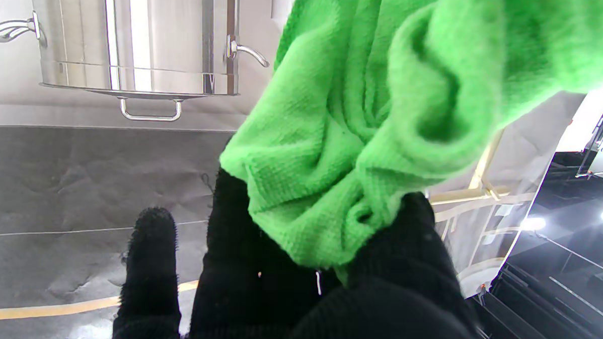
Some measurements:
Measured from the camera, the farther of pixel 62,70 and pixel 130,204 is pixel 130,204.
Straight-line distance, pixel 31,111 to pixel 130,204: 19 centimetres.
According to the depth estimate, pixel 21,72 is 35 centimetres from the camera.
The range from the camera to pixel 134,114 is 42 centimetres.
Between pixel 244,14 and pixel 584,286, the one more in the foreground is pixel 244,14.
